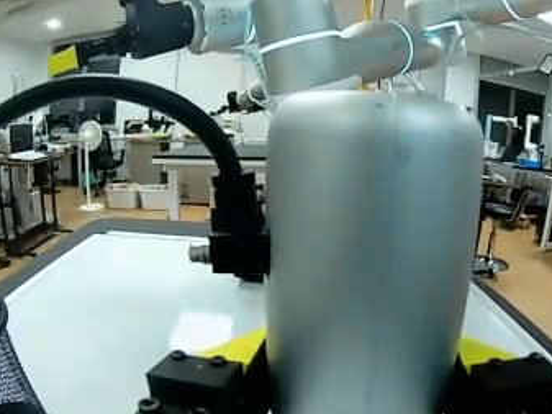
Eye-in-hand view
The probe at (371,321) — depth in millimeters? A rough figure will do. Use a full sentence.
The probe at (371,321) has a depth from the camera of 69 mm.
what depth is the spot at pixel (474,218) at
In millimeters, please. A rough figure will do. Use a full sentence.
The range from the camera to the spot at pixel (474,218) is 70 mm.
So which is further, the spot at pixel (385,131) or the spot at pixel (118,174)? Use a full sentence.
Between the spot at pixel (385,131) and the spot at pixel (118,174), the more distant from the lens is the spot at pixel (118,174).
Tell me which of the spot at pixel (428,81) and the spot at pixel (418,38) sits nearer to the lens. Use a full sentence.
Of the spot at pixel (428,81) and the spot at pixel (418,38), the one in front from the camera's view is the spot at pixel (418,38).
closer to camera: the spot at pixel (185,110) or the spot at pixel (521,279)? Use a full sentence.
Between the spot at pixel (185,110) and the spot at pixel (521,279), the lens is nearest to the spot at pixel (185,110).
